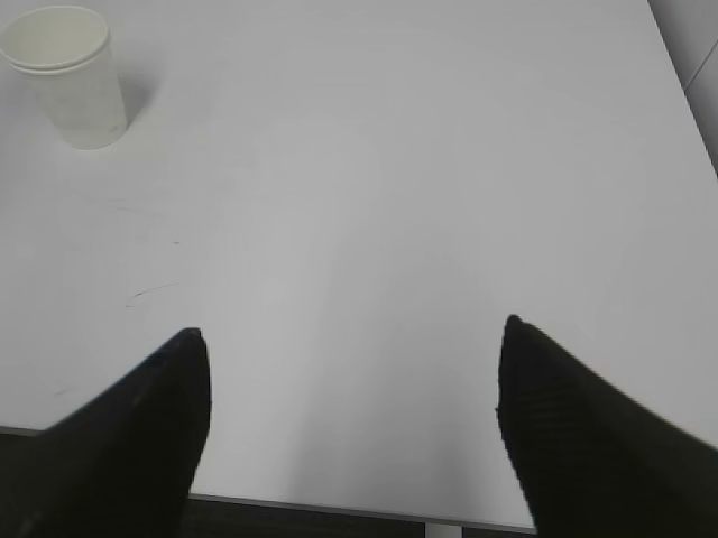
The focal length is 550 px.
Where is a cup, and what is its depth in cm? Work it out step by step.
Pixel: (71, 75)
Opposite edges: (38, 100), (110, 46)
Apparent size = sqrt((110 - 38)^2 + (100 - 46)^2) = 90 px
Physical size ≈ 6.5 cm
Distance = focal length * physical size / apparent size = 550 * 6.5 / 90 = 39.7 cm
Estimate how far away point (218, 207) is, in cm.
41.8
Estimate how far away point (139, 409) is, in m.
0.082
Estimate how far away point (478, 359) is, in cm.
36.5
